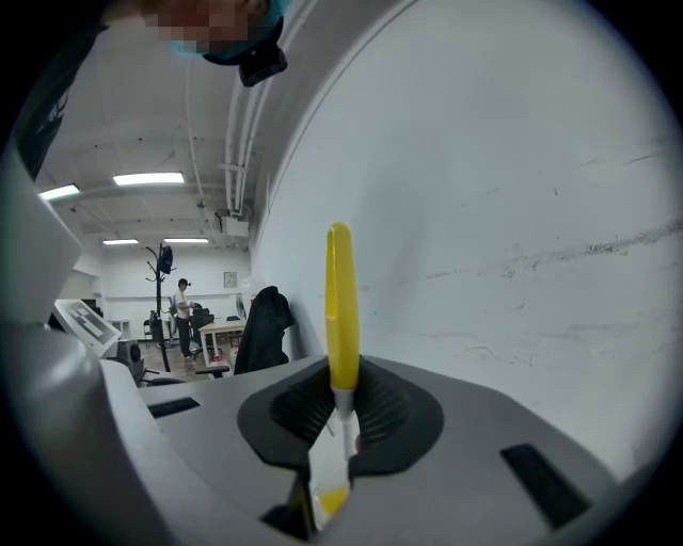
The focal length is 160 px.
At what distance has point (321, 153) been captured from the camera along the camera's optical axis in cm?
69.5

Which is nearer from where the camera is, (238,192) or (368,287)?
(368,287)

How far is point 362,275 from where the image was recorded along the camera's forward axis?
18.09 inches

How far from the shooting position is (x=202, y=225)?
3.60 metres

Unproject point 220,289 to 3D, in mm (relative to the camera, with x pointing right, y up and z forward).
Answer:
(-4468, -580, 4950)

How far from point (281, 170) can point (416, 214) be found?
1681mm

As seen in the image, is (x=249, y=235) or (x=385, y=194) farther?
(x=249, y=235)

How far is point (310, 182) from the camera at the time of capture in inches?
31.50

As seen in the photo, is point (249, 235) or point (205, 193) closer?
point (205, 193)

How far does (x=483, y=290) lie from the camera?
20.9 centimetres

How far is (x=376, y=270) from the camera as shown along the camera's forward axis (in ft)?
1.35

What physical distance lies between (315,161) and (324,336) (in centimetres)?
87.6

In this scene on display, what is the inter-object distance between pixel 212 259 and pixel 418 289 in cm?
678.4

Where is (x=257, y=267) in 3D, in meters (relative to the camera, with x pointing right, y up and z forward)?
(-1.852, 0.134, 3.189)

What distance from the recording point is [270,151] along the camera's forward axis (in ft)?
6.53

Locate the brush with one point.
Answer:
[339, 303]

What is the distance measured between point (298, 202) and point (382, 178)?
71.9cm

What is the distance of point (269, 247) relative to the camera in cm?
184.4
